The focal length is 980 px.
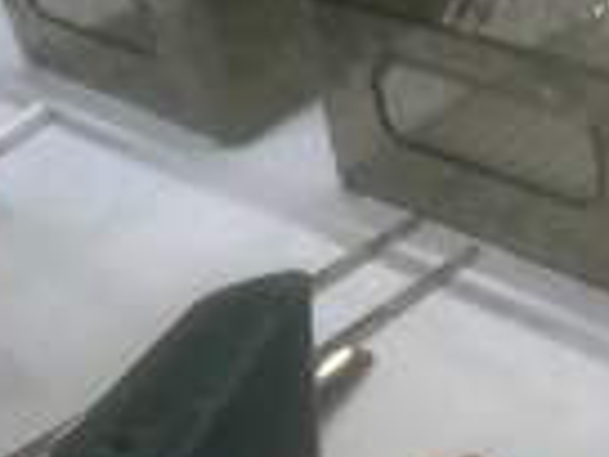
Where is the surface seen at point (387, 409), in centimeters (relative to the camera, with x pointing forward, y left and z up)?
(26.6, -2.3, -5.0)

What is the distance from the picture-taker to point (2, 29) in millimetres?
529

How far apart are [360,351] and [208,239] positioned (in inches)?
3.46

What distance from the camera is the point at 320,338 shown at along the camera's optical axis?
298mm

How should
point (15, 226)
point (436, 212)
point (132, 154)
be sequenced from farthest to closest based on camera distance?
point (132, 154) > point (15, 226) > point (436, 212)

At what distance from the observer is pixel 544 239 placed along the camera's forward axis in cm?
29.2

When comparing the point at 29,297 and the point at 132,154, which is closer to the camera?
the point at 29,297

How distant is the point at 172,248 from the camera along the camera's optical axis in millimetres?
350

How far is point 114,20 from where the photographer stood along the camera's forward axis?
0.411 m

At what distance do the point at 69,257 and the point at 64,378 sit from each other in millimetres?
63

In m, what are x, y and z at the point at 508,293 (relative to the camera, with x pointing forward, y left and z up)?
(0.294, -0.063, -0.020)

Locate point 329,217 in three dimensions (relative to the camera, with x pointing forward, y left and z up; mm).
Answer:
(348, -10, 4)

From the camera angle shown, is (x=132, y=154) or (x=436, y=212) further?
(x=132, y=154)

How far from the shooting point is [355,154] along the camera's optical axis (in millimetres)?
342

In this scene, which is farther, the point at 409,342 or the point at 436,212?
the point at 436,212

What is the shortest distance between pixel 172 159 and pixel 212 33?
0.178 ft

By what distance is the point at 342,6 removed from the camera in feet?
0.995

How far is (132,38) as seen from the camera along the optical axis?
407 millimetres

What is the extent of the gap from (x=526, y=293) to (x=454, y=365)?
3.6 centimetres

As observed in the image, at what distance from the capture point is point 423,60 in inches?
11.31

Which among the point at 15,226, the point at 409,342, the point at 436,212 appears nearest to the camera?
the point at 409,342

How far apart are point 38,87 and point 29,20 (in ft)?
0.095

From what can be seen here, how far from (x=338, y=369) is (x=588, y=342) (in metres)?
0.072
